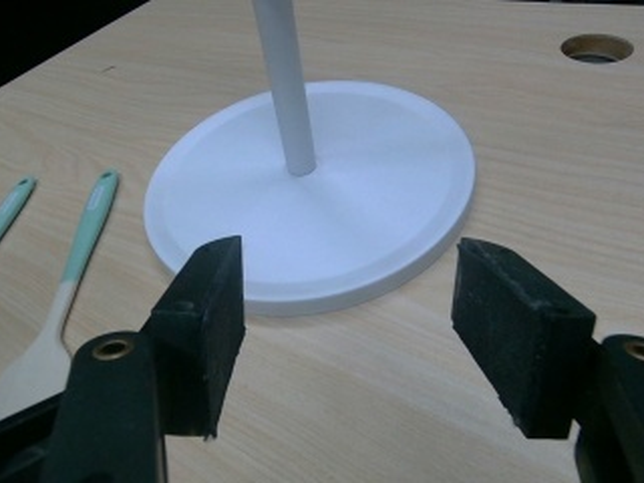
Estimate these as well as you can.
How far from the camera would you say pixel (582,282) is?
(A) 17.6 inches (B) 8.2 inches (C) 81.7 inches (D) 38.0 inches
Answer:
B
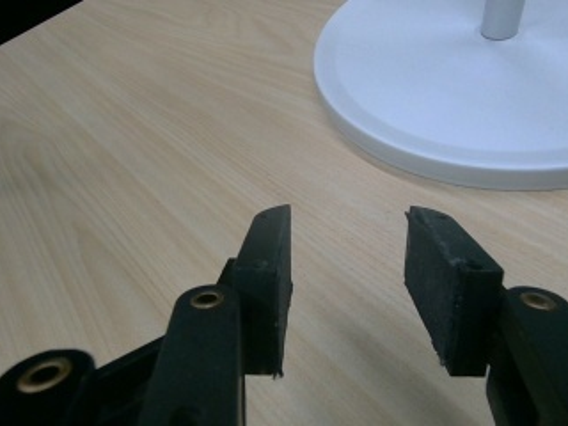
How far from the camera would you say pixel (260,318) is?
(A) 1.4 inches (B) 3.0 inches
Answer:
B
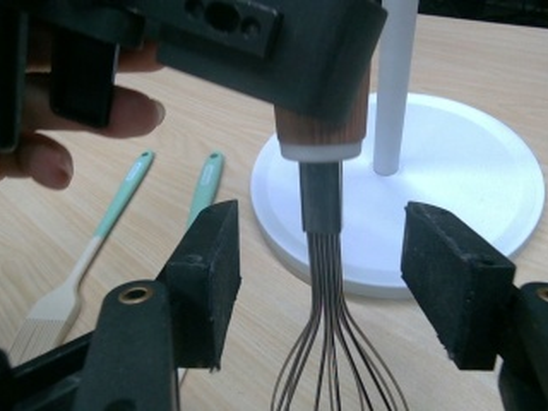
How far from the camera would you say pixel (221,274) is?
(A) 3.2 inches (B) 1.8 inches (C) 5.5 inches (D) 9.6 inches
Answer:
A
